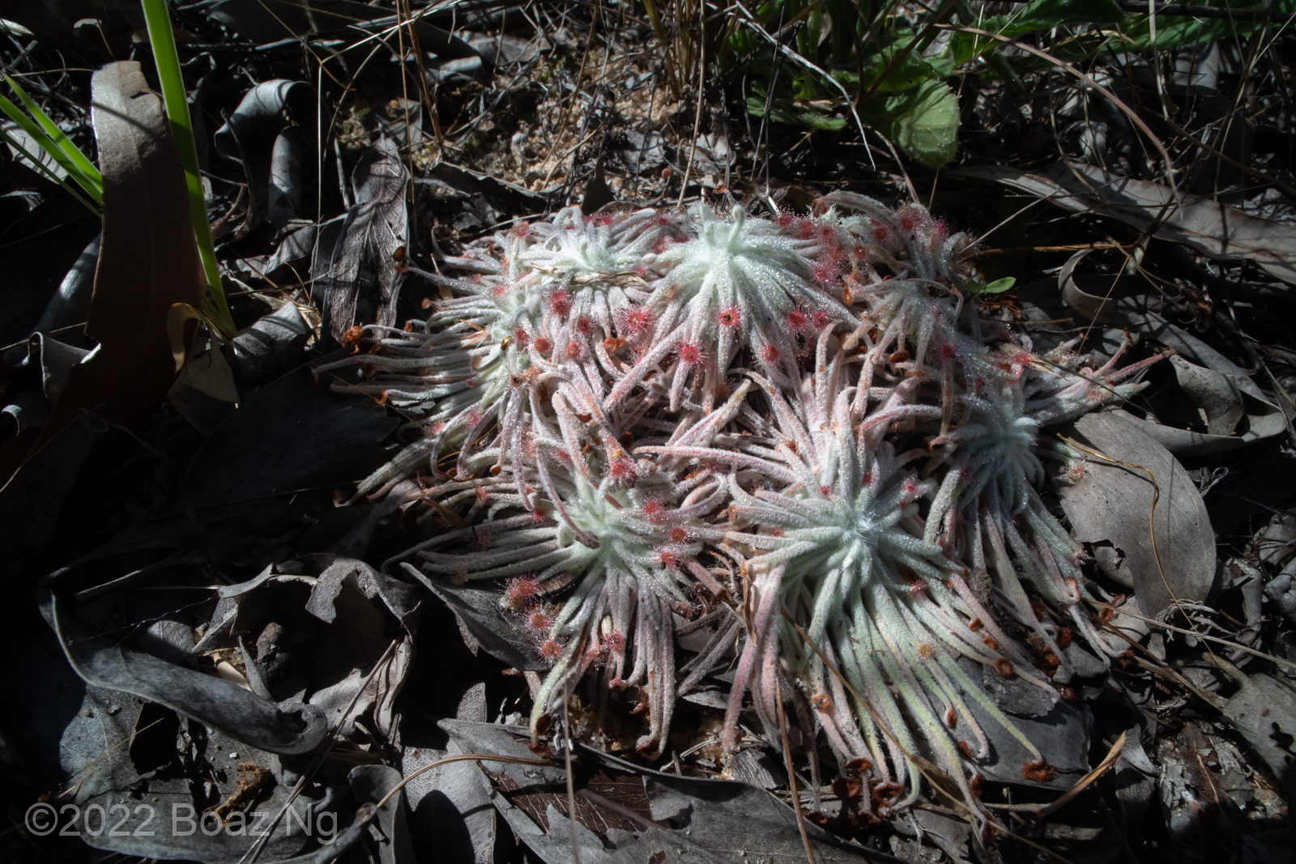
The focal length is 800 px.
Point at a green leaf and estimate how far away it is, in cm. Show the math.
Position in the image: (919, 122)
Opposite edges: (867, 104), (958, 138)
Size in pixels = √((958 - 867)² + (138 - 104)²) = 97 px
Actual size ≈ 3.1 cm
Depth = focal length · actual size / size in pixels = 800 · 3.1 / 97 = 25.6 cm
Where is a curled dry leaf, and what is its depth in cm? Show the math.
Position in the image: (185, 688)
Opposite edges: (47, 613), (317, 742)
Size in pixels = √((317 - 47)² + (742 - 613)²) = 299 px
Actual size ≈ 7.2 cm
Depth = focal length · actual size / size in pixels = 800 · 7.2 / 299 = 19.3 cm
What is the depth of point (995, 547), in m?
0.21
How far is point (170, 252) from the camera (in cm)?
21.0
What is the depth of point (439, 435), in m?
0.23
